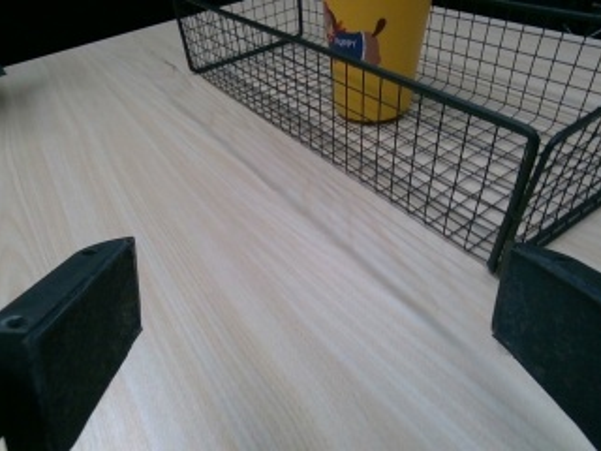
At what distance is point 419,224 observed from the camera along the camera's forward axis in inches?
9.20

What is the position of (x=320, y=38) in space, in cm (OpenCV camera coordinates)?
(2.2, -21.8, 47.7)

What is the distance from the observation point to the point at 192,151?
1.023 ft

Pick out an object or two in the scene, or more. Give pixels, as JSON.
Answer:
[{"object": "basket", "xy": [481, 170]}, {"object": "cup", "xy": [376, 57]}]

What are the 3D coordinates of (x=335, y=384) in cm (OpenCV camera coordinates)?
(1.4, 6.5, 16.7)

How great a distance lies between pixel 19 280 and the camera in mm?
222

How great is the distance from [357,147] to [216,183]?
104mm

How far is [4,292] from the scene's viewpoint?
216 millimetres

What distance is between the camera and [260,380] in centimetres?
17.0

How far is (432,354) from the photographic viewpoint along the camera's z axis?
17.5cm

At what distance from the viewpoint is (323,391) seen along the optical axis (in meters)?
0.165

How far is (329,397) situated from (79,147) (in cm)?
29.2

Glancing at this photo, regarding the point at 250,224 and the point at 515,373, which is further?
the point at 250,224

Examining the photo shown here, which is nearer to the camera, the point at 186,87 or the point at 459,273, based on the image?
the point at 459,273

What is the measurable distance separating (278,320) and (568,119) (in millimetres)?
260

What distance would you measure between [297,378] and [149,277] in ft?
0.331

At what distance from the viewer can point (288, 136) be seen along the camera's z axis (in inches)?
12.52

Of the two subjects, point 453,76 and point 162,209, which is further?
point 453,76
